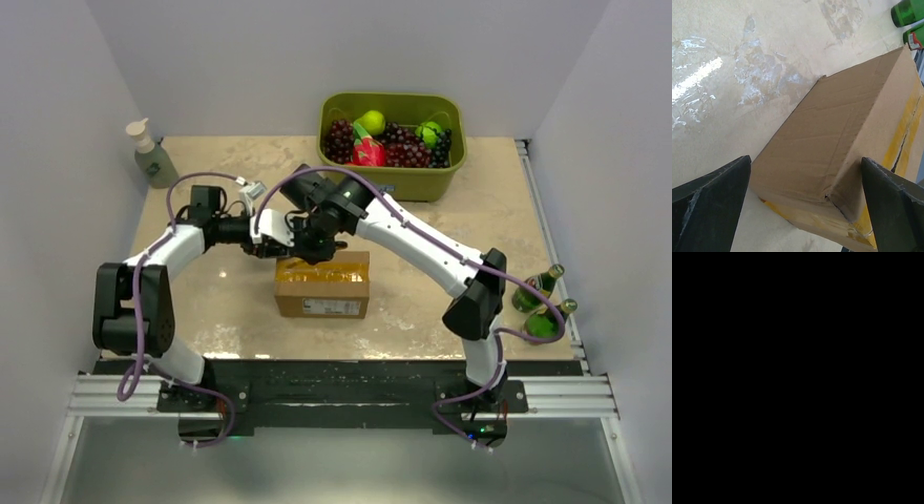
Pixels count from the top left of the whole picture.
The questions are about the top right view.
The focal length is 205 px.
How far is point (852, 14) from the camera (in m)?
0.427
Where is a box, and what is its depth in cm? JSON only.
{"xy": [844, 136], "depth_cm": 16.6}
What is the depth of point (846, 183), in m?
0.140
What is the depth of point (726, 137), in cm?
22.4
